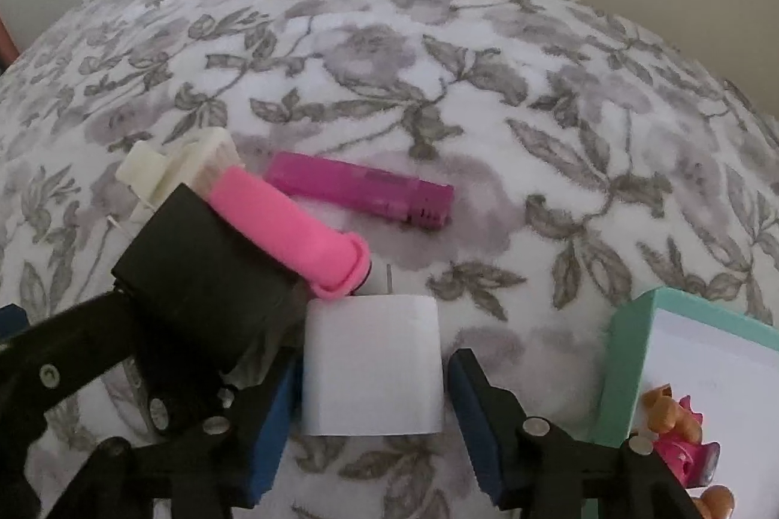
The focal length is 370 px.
Query: If the true camera distance of the white plastic cube-shaped plug adapter were mistakenly recorded as the distance of the magenta translucent lighter, would the recorded value for the magenta translucent lighter be too high or too low?
Result: too low
Query: In a camera coordinate system whose z axis points into the scene, would the magenta translucent lighter sit at a lower z than the white plastic cube-shaped plug adapter?
Result: no
Query: If the gripper ignored the item closer to the image's top edge, which of the white plastic cube-shaped plug adapter or the magenta translucent lighter would it pick?
Result: the white plastic cube-shaped plug adapter
